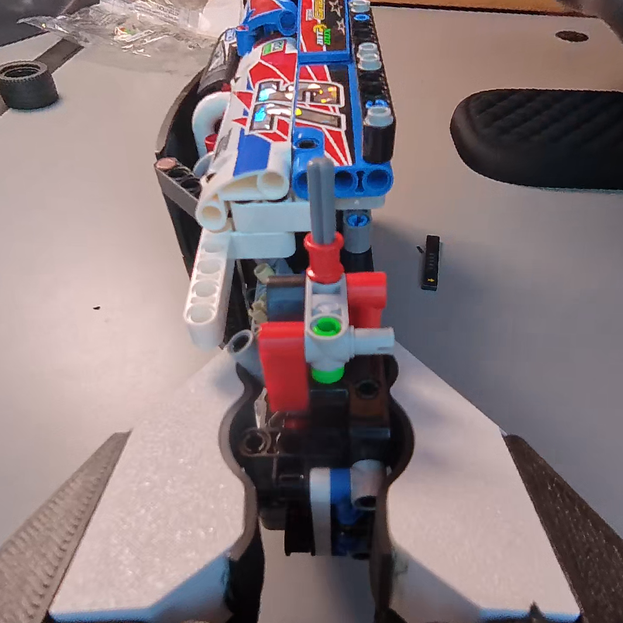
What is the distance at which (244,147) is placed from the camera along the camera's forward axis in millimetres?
122

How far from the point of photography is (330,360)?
0.084 m

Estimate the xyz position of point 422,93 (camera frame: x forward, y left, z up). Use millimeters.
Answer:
(465, -102, 191)

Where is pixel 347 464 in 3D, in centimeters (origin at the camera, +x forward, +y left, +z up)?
(9.4, -0.8, -3.3)

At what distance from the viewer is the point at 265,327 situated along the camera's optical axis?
0.086 meters

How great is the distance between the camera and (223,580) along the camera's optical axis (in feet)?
0.209

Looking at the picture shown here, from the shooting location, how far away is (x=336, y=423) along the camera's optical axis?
96 mm

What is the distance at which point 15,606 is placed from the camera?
0.058 m

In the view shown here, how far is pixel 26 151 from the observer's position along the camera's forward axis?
1.233ft

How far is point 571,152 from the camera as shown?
339 millimetres

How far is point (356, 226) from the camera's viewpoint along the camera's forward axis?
0.406 feet
